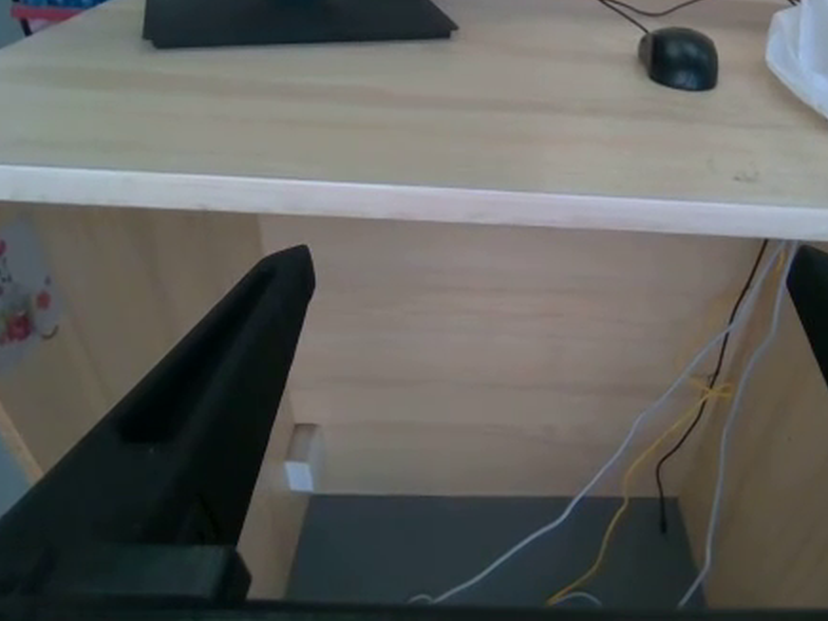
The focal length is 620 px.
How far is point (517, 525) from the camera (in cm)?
117.9
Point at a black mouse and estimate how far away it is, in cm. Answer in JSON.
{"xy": [677, 52], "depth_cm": 44.5}
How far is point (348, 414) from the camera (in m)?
1.098
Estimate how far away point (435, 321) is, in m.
0.961
